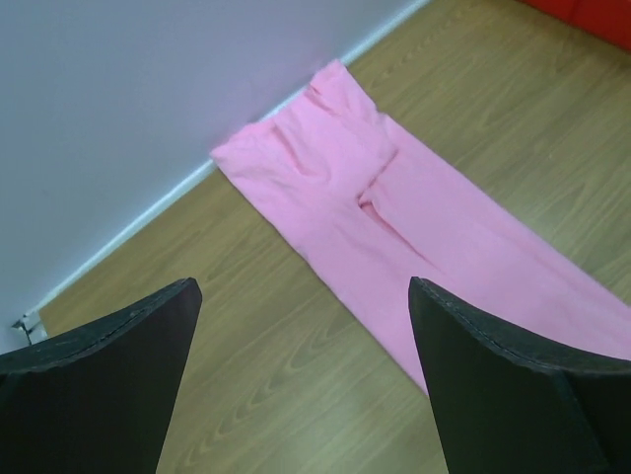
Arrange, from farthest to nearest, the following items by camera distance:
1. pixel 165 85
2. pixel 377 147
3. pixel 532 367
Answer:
pixel 377 147
pixel 165 85
pixel 532 367

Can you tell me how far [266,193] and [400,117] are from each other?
22.4cm

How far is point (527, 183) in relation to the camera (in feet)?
1.59

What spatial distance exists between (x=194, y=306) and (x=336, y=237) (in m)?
0.36

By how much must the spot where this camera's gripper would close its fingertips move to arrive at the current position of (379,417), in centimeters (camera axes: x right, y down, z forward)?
(7.2, 17.4, 26.9)

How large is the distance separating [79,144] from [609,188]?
0.64 meters

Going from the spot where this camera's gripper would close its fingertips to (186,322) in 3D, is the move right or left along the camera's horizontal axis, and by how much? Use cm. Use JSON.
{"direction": "left", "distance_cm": 4.1}

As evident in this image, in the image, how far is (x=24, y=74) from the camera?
0.37m

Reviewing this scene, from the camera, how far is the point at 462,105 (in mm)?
546

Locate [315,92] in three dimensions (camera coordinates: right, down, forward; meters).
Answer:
(-0.004, -0.232, 0.596)

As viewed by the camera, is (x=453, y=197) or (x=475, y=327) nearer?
(x=475, y=327)

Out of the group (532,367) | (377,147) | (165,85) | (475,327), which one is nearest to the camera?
(532,367)

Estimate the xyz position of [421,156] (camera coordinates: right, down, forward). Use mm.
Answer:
(141, -117, 526)

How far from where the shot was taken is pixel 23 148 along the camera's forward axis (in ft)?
1.37

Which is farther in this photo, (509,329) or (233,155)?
(233,155)

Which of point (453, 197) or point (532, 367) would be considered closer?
point (532, 367)

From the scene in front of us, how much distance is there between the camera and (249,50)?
1.694ft

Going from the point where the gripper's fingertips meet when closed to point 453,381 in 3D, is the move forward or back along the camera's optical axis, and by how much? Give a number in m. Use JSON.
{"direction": "back", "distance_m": 0.047}

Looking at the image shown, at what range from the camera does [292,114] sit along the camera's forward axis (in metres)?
0.59

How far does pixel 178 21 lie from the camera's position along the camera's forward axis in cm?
43.0

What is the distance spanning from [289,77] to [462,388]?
1.902 ft

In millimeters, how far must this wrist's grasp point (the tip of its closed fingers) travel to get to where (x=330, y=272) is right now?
340

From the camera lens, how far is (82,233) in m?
0.55

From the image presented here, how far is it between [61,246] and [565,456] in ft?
2.06

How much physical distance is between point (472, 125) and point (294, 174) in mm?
256

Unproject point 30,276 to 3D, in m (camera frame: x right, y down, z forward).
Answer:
(-0.412, 0.049, 0.545)

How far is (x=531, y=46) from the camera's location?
0.56 m
